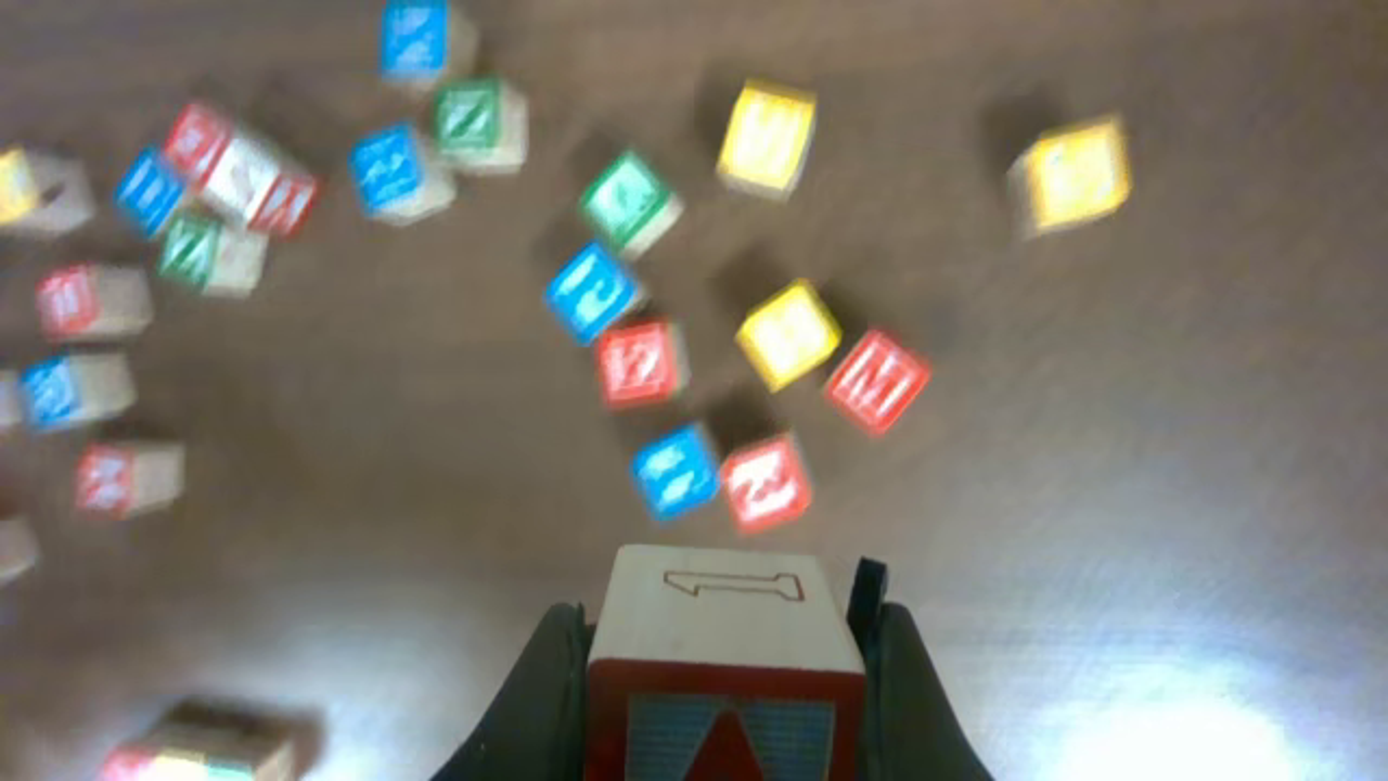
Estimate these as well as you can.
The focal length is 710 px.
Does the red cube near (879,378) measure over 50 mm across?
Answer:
no
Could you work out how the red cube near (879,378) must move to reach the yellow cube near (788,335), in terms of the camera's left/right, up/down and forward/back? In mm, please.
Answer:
37 to the left; 18 up; 6 forward
